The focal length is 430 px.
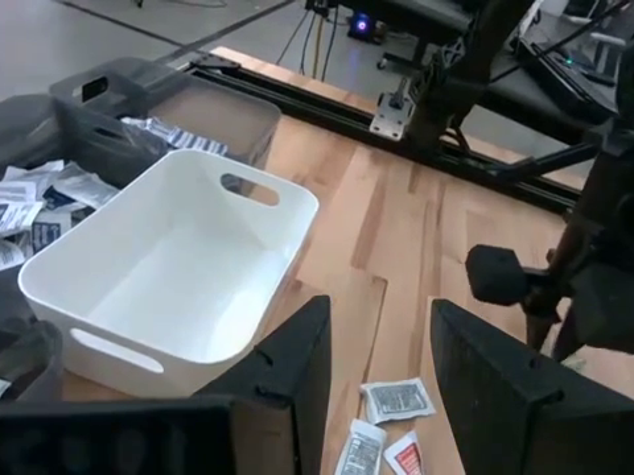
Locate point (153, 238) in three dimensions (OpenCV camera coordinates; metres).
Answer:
(-0.144, 0.001, 0.390)

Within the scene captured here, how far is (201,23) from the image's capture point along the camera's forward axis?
327.8 centimetres

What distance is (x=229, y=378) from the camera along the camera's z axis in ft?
0.217

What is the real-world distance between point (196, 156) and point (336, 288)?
0.177 metres

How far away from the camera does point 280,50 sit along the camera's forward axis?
3.204m

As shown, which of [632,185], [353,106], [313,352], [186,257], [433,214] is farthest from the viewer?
[353,106]

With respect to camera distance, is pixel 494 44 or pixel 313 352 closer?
pixel 313 352

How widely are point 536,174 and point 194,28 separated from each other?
3.175 metres

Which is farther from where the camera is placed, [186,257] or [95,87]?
[95,87]

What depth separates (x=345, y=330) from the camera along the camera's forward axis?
0.377 meters

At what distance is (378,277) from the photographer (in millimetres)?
438

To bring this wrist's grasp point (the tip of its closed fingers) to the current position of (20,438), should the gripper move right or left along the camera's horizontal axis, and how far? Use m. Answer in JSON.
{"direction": "left", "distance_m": 0.043}

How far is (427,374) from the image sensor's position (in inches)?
14.17

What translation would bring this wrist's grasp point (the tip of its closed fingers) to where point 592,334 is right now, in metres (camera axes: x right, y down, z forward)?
(0.174, 0.048, 0.175)

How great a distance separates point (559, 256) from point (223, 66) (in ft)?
1.926

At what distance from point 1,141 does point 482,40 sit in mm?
505

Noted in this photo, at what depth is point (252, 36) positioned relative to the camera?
3293mm

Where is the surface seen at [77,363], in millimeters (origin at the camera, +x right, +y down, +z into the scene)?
(-153, 81, 282)

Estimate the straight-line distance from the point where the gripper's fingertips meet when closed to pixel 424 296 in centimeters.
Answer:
33.9

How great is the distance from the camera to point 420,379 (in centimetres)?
35.4

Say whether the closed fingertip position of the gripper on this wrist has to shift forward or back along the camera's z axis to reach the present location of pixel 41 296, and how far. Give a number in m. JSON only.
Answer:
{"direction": "forward", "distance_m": 0.162}

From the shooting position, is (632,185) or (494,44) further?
(494,44)

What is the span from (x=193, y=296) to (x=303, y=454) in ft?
1.025

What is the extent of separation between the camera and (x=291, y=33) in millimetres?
3564

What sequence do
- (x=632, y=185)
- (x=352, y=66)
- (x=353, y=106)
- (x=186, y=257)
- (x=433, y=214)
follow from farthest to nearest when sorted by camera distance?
(x=352, y=66) → (x=353, y=106) → (x=433, y=214) → (x=186, y=257) → (x=632, y=185)

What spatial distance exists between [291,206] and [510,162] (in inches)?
18.60

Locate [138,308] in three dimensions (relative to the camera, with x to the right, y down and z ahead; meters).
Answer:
(-0.140, 0.056, 0.346)
